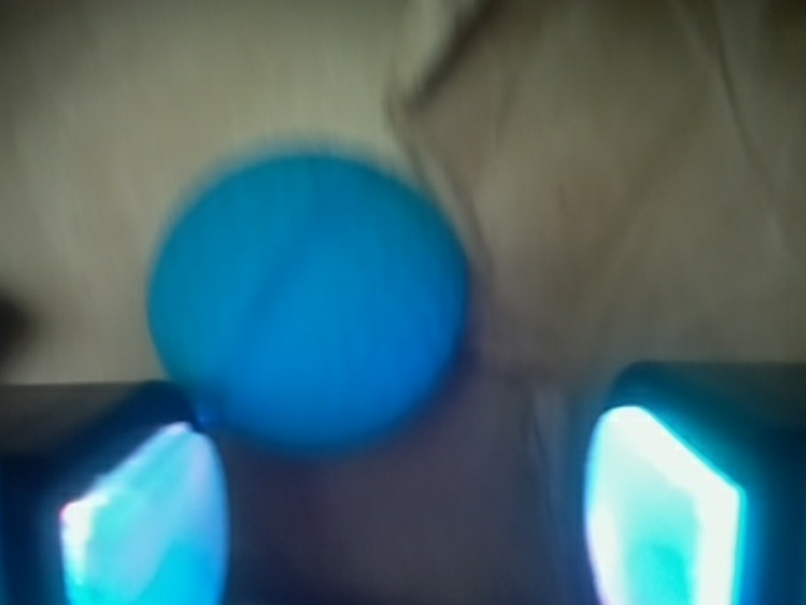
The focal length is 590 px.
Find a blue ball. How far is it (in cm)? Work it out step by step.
Position in the image: (359, 339)
Endpoints: (260, 439), (356, 158)
Size in the image = √((356 - 260)² + (439 - 158)²) = 297 px
True size ≈ 3.3 cm
Depth = focal length × true size / size in the image = 590 × 3.3 / 297 = 6.6 cm
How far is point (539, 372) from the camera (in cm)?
9.0
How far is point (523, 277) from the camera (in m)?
0.090
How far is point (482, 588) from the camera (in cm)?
8.8
